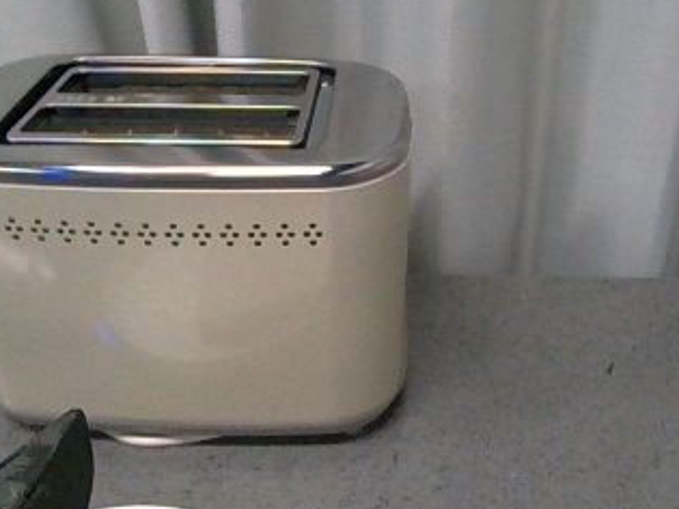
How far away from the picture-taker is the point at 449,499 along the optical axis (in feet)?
1.522

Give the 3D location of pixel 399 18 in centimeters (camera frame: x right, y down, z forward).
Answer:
(4.2, -16.4, 59.3)

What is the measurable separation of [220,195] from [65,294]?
0.104 meters

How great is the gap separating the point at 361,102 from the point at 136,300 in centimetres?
15.9

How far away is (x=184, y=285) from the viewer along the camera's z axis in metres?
0.434

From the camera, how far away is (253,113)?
1.508 ft

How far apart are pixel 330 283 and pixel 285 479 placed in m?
0.123

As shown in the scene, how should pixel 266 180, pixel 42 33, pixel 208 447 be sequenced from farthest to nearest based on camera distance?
pixel 42 33, pixel 208 447, pixel 266 180

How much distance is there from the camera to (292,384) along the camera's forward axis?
468 mm

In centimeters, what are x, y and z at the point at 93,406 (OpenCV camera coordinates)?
(-13.8, 8.5, 48.5)

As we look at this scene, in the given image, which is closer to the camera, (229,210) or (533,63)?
(229,210)

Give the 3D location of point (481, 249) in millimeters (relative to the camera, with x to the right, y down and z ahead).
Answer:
(111, -4, 669)

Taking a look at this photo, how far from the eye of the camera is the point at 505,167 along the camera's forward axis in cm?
64.4

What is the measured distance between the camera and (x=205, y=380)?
46.8cm

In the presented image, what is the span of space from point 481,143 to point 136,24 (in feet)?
0.849

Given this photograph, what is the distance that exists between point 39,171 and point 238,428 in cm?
18.0

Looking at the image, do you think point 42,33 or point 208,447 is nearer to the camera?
point 208,447

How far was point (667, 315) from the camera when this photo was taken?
1.984 ft

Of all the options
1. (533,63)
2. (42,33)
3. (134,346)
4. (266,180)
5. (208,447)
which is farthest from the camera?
(533,63)

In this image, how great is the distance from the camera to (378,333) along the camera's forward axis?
0.466 m

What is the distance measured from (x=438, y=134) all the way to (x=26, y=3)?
29.0 centimetres

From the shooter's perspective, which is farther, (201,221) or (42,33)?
(42,33)

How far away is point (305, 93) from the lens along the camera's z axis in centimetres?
47.4
